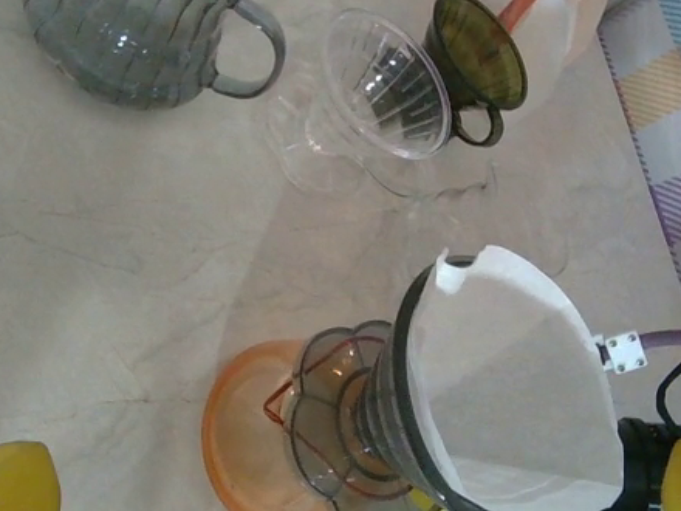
In the direction the gripper is pointing, how far off is the smoky dripper near 352,445 in centimetres?
12.3 cm.
Are you pointing at the smoky dripper near 352,445 closely enough that the miss is under 5 cm? Return a boolean.
False
